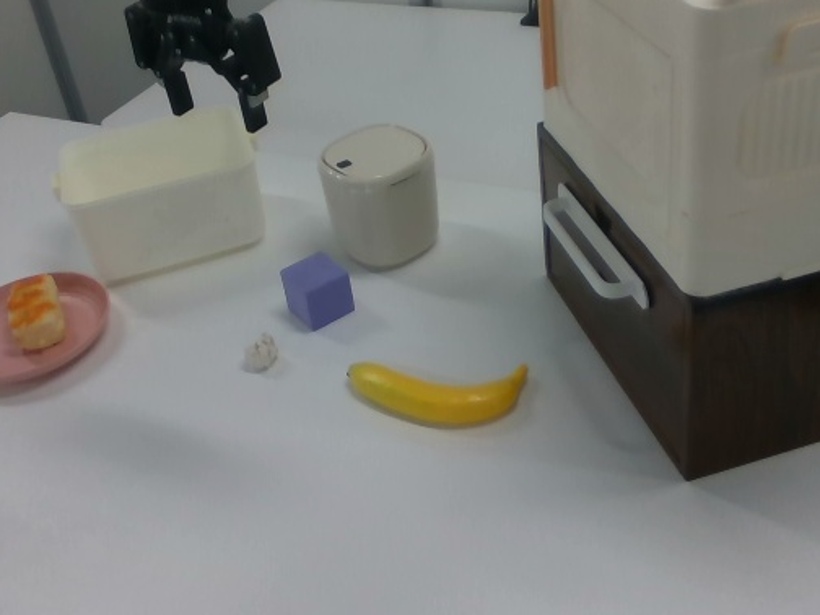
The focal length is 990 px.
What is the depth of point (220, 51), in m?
0.831
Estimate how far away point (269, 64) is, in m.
0.825
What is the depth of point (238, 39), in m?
0.801
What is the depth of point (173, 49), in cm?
85.1
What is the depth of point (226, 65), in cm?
82.6
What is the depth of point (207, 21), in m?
0.813
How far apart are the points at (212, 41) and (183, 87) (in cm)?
9.6
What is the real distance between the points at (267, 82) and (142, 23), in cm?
13.7
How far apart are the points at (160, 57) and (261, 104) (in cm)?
10.1
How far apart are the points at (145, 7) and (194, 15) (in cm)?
3.9
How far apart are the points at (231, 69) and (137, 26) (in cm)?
10.7
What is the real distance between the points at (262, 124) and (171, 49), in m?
0.100
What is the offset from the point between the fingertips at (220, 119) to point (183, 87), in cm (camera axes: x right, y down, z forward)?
-3.7, -3.1, 1.3
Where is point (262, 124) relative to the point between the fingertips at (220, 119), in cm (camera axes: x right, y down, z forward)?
4.2, 0.8, -3.2
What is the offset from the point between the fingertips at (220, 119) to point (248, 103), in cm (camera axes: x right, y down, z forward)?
3.2, -0.9, -4.6
